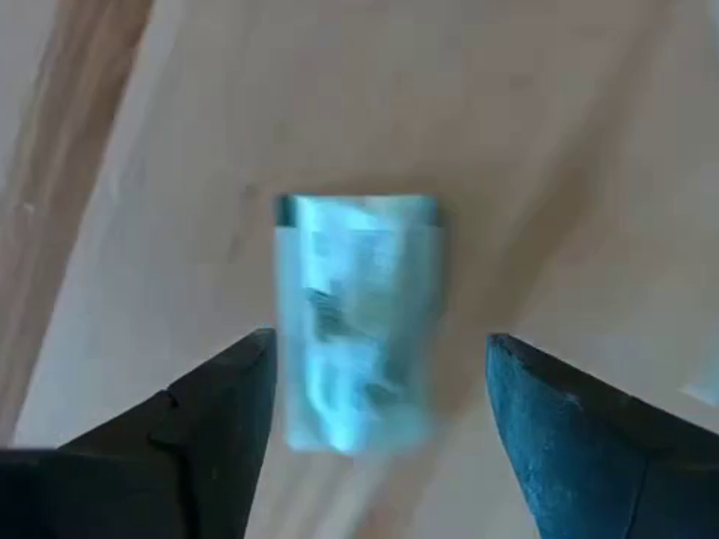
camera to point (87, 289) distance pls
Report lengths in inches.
4.2
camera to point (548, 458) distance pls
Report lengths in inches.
3.2
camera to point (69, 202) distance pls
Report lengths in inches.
4.0
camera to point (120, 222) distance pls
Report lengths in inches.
4.1
